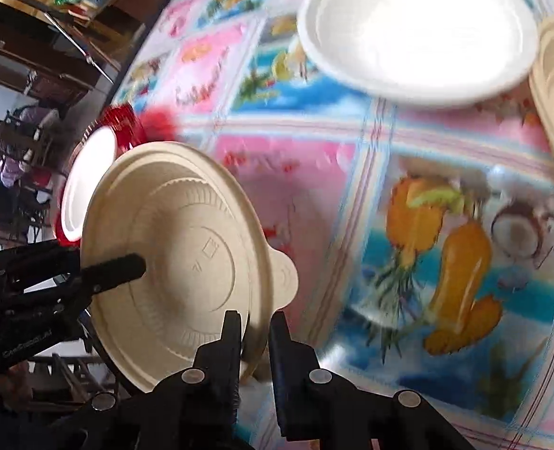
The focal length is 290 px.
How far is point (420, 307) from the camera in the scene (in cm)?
14.0

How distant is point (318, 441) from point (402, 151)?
186 mm

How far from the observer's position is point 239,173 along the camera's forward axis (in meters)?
0.23

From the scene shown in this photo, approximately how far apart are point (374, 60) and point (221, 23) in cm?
22.9

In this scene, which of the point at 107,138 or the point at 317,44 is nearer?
the point at 317,44

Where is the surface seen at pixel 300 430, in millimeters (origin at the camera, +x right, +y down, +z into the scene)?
(7, 53, 62)

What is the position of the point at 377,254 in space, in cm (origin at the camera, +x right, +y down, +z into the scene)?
(5.8, 1.7, 16.0)

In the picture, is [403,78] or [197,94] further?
[197,94]

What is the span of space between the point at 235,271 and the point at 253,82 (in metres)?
0.18

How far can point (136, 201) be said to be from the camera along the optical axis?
177 millimetres

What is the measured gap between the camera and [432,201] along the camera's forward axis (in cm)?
15.0

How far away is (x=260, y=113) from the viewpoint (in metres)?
0.23

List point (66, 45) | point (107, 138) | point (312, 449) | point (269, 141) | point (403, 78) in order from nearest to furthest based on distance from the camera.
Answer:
1. point (312, 449)
2. point (403, 78)
3. point (269, 141)
4. point (107, 138)
5. point (66, 45)

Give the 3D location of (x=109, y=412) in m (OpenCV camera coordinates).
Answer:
(-0.042, 0.048, 0.054)

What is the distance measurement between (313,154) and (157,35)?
430 millimetres

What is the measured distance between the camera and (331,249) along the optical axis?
17.5 centimetres

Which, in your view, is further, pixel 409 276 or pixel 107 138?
pixel 107 138

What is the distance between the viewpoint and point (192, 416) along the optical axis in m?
0.06

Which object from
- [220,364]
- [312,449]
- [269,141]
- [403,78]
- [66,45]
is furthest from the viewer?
[66,45]

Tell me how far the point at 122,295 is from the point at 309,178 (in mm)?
155

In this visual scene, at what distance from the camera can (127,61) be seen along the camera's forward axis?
44.7 centimetres

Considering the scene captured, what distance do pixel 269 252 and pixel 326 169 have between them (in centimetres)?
9.2

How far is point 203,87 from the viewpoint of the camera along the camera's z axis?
11.19 inches
